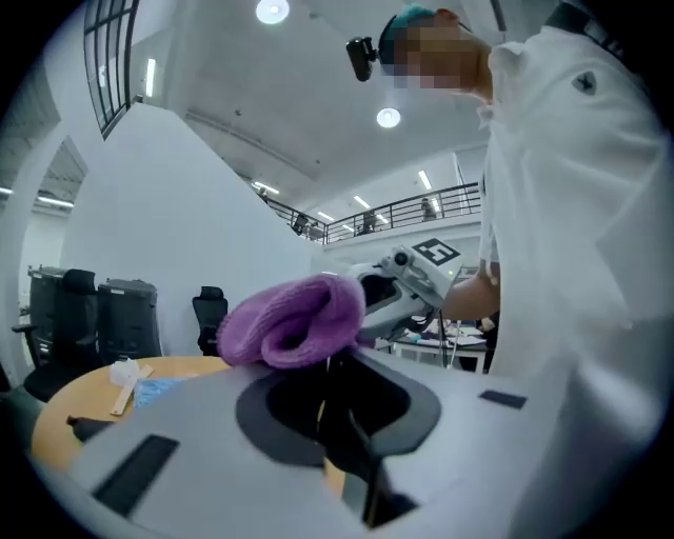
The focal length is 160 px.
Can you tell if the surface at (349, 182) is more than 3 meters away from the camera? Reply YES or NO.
YES
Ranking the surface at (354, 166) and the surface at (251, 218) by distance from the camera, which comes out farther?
The surface at (354, 166) lies farther out.
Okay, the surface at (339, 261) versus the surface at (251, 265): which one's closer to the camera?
the surface at (251, 265)
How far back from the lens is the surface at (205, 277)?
I'd say 1.75 meters.
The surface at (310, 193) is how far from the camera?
6.70 meters from the camera.
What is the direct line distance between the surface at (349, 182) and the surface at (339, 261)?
Roughly 3.14 meters.
